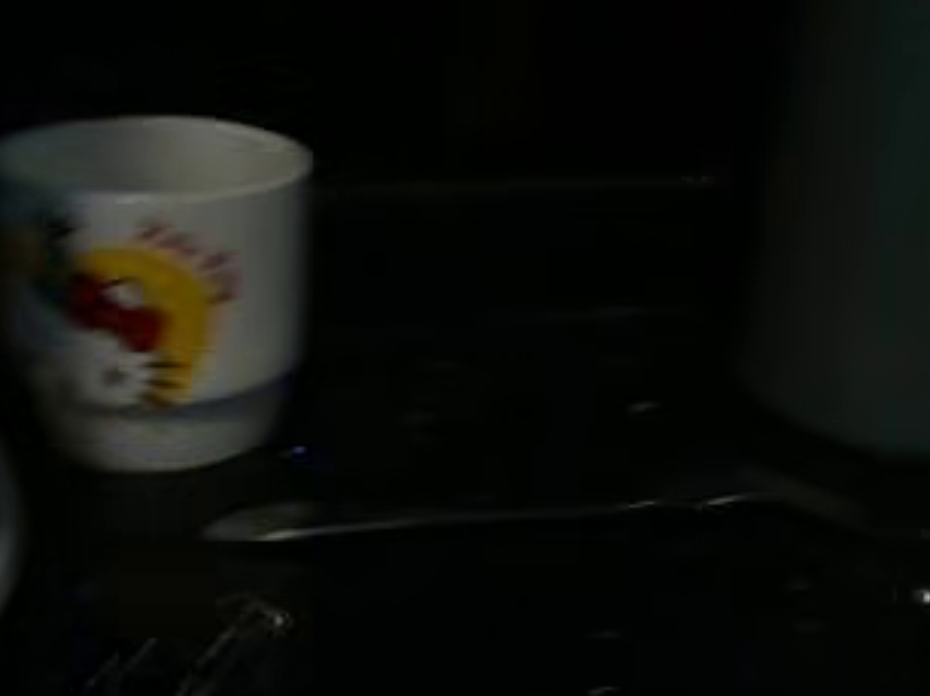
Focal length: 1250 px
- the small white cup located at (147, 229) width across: 77 millimetres.
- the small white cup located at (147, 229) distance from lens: 302 millimetres.
